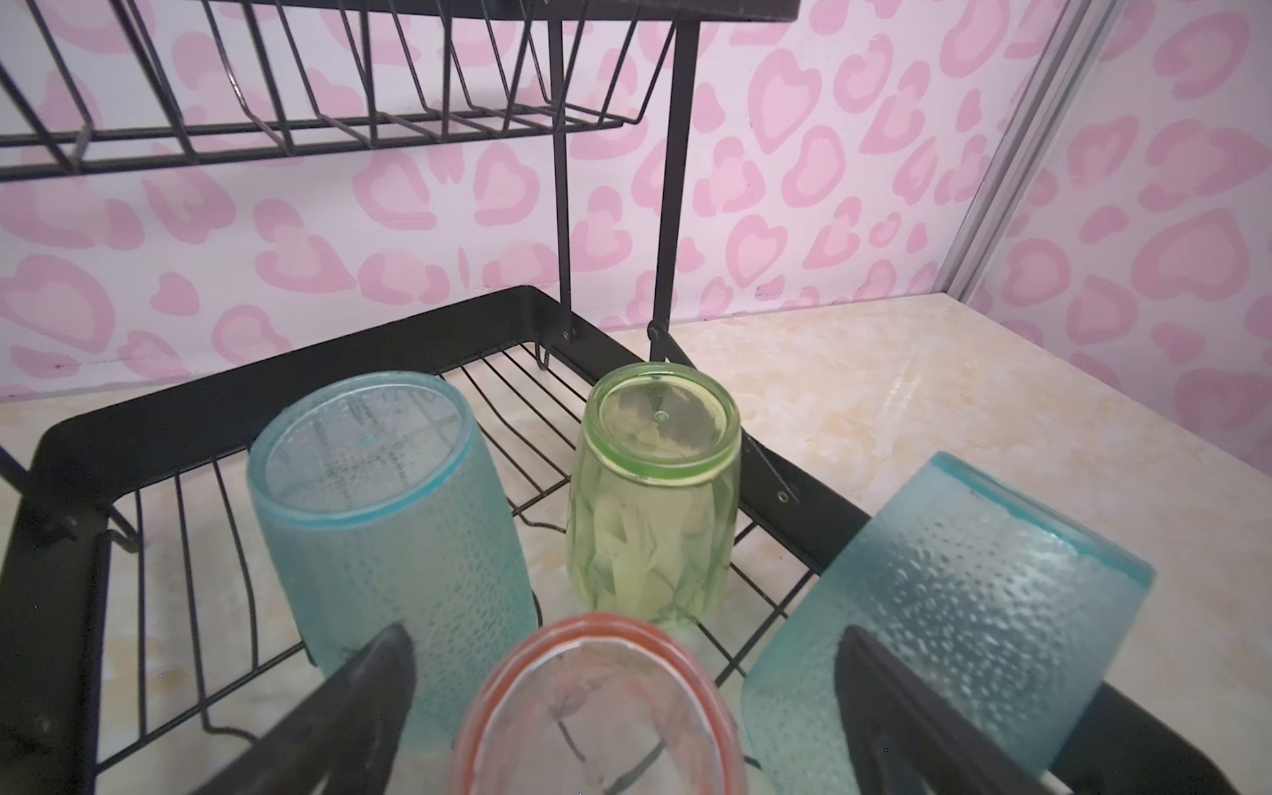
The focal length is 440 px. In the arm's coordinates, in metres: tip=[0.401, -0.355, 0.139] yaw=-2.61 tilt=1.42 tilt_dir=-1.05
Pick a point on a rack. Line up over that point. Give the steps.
Rack: at (510, 346)
Spot straight below the gripper: (617, 681)
Offset right in the picture ≈ -0.088 m
Offset up in the picture ≈ 0.286 m
Picture right, in the arm's axes = (cos(yaw), sin(yaw)) = (cos(-2.61), sin(-2.61)) = (-0.862, -0.507)
Picture up, in the arm's axes = (-sin(yaw), cos(yaw)) = (0.507, -0.862)
Move = offset right * picture right + offset up * picture up = -0.088 * (-0.862, -0.507) + 0.286 * (0.507, -0.862) = (0.221, -0.202) m
Goal = tip + move = (0.401, -0.355) + (0.221, -0.202) = (0.622, -0.557) m
Length of the move = sqrt(0.221^2 + (-0.202)^2) = 0.299 m
Lined up before the move (within 0.02 m)? 0.299 >= 0.02, so no
